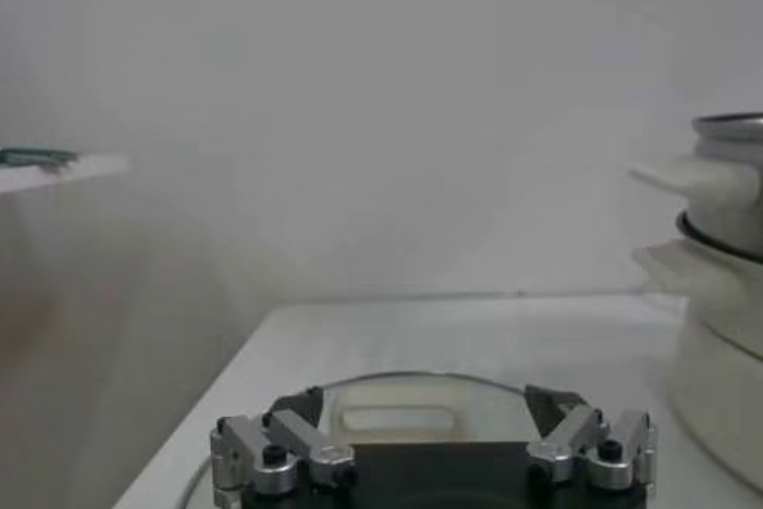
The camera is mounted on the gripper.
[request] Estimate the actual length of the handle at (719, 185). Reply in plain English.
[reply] The object referred to as the handle at (719, 185) is roughly 81 mm long.
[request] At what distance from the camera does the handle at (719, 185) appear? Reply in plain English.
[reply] The picture puts the handle at (719, 185) at a depth of 276 mm.
